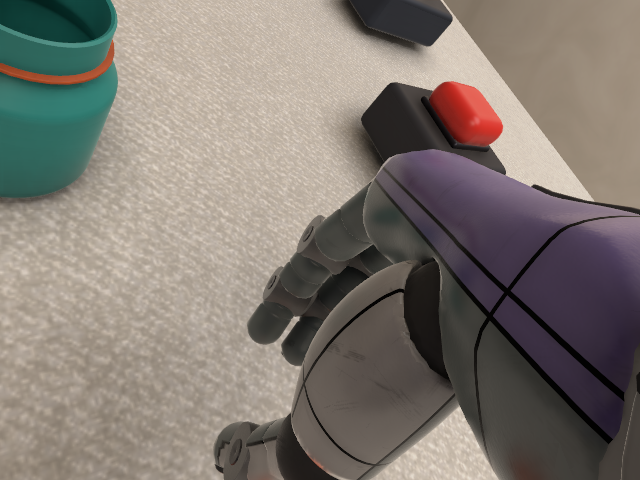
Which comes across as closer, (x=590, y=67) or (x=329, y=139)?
(x=329, y=139)

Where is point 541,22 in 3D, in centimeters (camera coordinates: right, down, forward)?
(125.0, -122.8, 288.3)

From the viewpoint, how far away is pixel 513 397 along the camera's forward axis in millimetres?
64

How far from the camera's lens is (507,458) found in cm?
6.8

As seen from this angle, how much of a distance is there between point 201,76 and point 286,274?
25.4 centimetres

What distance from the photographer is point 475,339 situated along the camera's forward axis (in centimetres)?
7.1

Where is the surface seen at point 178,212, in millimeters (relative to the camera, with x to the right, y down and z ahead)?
(-82, -16, 297)

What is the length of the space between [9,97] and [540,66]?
10.402 feet

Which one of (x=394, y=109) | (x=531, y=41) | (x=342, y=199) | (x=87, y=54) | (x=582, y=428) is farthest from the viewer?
(x=531, y=41)

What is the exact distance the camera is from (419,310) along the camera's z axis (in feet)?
0.290

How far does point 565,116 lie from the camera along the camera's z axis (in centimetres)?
281.8

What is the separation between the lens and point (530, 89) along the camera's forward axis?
9.683 feet

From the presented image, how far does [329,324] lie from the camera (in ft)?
0.330

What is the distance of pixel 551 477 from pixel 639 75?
120.35 inches

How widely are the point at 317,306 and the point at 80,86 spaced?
0.451ft

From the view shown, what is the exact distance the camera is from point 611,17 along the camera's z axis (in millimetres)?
2623

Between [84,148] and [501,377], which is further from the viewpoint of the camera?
[84,148]

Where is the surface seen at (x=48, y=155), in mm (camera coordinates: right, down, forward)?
(-121, -38, 227)

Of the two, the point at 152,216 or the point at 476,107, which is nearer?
the point at 152,216

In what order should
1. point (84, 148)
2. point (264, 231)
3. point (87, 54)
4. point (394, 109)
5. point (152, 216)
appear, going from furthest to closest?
point (394, 109) > point (264, 231) > point (152, 216) > point (84, 148) > point (87, 54)

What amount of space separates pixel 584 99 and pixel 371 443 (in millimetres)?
3099

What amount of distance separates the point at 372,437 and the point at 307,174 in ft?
1.003

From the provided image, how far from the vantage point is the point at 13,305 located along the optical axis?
21.8 centimetres
